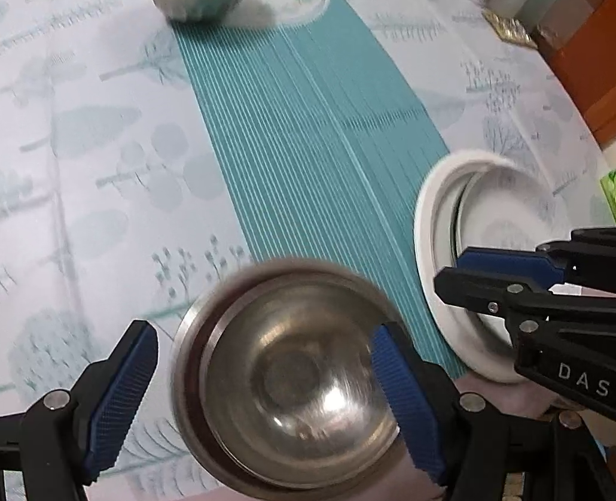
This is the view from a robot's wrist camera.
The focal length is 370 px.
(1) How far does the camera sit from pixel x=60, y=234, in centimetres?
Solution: The camera is 23.5cm from pixel x=60, y=234.
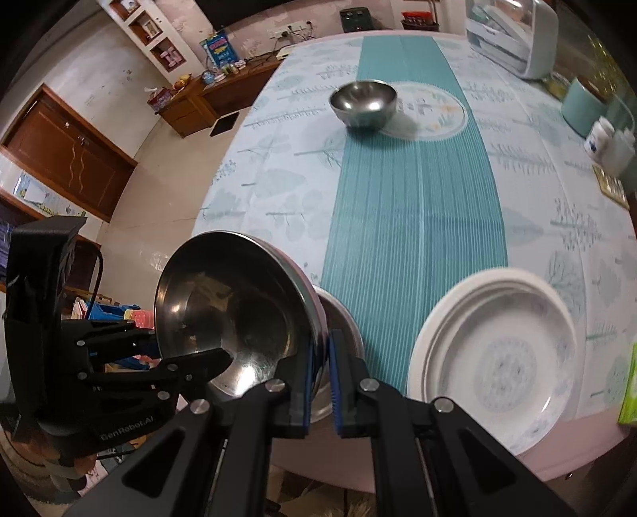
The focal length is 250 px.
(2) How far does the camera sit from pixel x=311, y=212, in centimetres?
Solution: The camera is 32.6cm from pixel x=311, y=212.
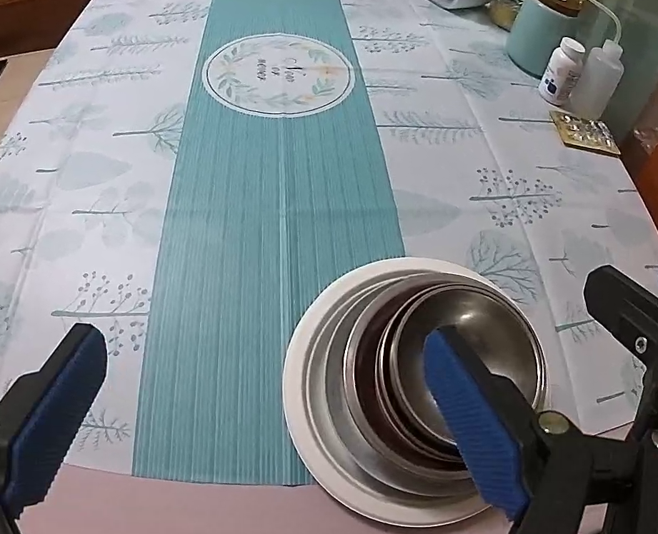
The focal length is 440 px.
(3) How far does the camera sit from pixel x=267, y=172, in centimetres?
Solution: The camera is 44.8cm from pixel x=267, y=172.
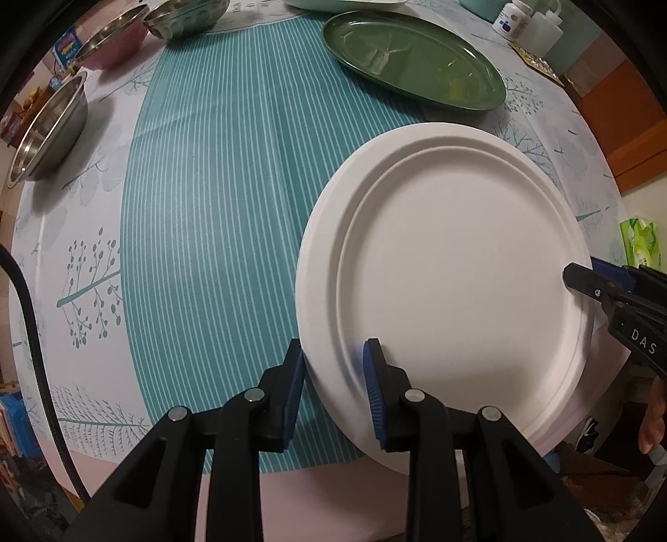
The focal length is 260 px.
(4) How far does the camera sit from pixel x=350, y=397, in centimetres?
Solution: The camera is 11.1cm from pixel x=350, y=397.
